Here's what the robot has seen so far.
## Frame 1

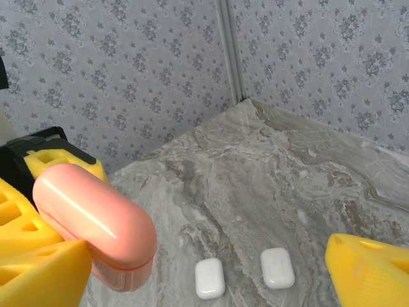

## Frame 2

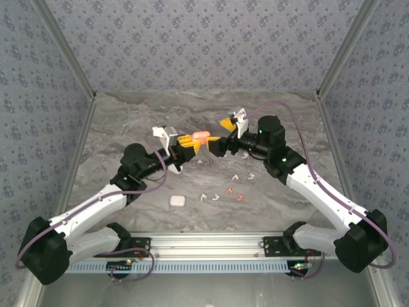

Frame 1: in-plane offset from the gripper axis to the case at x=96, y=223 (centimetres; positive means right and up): (-4.0, 1.2)
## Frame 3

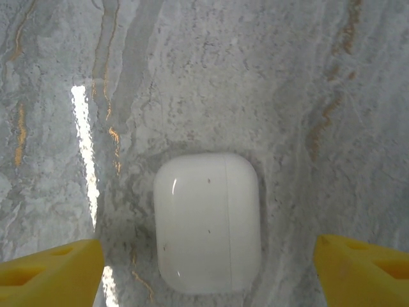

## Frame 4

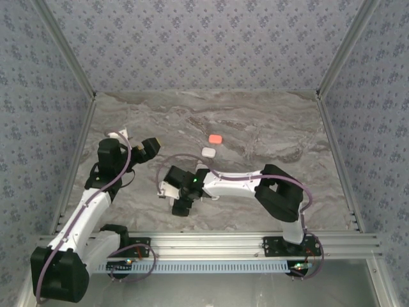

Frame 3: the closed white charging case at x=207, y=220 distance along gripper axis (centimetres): 0.7
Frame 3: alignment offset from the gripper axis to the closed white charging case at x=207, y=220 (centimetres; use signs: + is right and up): (0.0, 0.7)
